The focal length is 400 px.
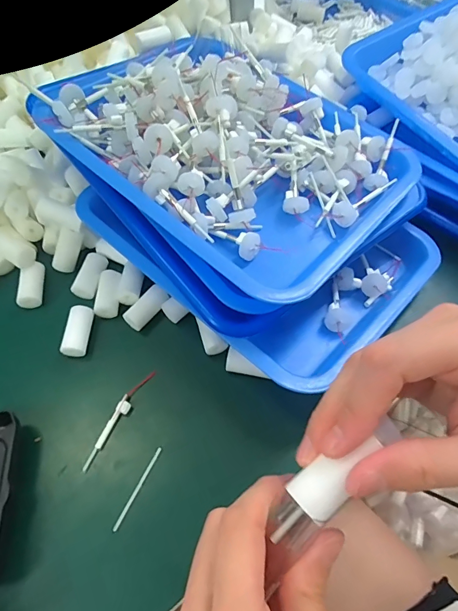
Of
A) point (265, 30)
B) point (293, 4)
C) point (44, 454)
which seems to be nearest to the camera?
point (44, 454)

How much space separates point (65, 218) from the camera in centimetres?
35.1

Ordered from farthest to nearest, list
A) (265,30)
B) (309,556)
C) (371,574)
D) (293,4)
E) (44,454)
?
1. (293,4)
2. (265,30)
3. (371,574)
4. (44,454)
5. (309,556)

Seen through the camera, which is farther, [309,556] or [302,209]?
[302,209]

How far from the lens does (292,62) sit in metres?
0.455

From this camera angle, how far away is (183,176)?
0.305 m

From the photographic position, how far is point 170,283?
1.005 feet

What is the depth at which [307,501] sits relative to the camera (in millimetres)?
152

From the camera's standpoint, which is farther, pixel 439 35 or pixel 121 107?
pixel 439 35

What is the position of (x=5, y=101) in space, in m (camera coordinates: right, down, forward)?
(-0.255, -0.233, 0.454)

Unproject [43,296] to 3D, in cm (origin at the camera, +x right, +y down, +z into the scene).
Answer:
(-17.0, -0.8, 36.6)

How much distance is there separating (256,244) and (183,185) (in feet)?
0.240

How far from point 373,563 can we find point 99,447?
32.4cm

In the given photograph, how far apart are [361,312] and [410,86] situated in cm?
26.8

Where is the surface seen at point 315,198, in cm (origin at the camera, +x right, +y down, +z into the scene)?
(7.3, -9.1, 33.7)

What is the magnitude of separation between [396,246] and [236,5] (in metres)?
0.352

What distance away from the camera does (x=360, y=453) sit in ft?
0.520

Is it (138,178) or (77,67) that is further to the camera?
(77,67)

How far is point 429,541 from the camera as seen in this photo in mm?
660

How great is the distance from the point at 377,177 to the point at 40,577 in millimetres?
396

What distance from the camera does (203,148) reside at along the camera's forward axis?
1.016ft

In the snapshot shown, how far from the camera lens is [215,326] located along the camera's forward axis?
0.957ft

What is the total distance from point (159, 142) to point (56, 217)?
4.65 inches
